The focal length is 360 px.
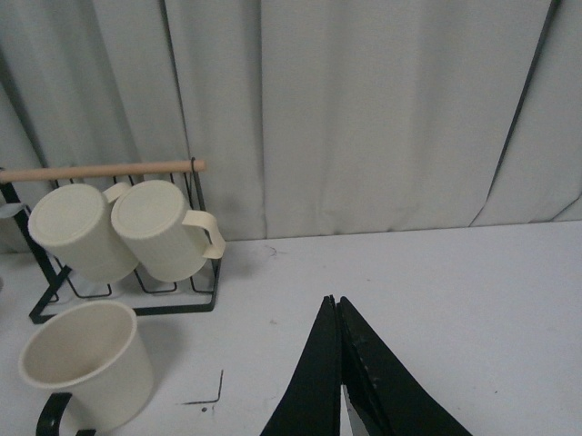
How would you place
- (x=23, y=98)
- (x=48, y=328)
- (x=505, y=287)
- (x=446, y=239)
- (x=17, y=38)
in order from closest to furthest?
(x=48, y=328) < (x=17, y=38) < (x=23, y=98) < (x=505, y=287) < (x=446, y=239)

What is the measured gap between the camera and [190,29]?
1.216 feet

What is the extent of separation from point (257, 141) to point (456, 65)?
253 mm

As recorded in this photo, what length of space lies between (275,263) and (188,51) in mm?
301

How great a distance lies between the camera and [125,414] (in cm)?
33.0

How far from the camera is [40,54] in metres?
0.377

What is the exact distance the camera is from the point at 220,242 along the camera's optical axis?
0.410 m

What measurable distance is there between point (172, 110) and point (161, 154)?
2.52 inches

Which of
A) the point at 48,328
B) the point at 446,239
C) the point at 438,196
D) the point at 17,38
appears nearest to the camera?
the point at 48,328

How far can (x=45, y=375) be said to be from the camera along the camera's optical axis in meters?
0.307

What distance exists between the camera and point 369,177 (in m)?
0.514

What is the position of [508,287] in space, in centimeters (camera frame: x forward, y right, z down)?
(48.5, 29.3, 8.8)

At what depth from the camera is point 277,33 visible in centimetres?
38.0

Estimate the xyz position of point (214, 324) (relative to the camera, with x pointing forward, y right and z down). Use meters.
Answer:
(0.441, -0.095, 0.125)

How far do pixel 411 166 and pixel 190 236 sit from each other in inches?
12.38

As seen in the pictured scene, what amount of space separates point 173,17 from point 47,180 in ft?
0.847

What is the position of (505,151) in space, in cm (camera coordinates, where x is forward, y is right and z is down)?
(50.3, 29.9, -10.0)

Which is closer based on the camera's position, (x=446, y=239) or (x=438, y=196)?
(x=438, y=196)

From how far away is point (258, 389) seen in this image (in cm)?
36.6

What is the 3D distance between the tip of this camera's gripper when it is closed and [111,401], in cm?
29.5

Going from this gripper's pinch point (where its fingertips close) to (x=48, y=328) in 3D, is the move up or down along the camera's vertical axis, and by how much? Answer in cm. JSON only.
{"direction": "down", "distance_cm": 7.4}

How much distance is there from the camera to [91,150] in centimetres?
45.4

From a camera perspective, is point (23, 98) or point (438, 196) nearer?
point (23, 98)

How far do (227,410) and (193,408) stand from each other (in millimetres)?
34

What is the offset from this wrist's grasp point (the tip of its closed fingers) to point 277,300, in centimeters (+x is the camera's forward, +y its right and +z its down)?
(37.3, -2.6, 7.9)

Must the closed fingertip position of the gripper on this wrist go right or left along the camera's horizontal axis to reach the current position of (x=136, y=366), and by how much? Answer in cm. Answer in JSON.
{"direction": "left", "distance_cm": 14.8}

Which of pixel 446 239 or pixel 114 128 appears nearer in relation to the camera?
pixel 114 128
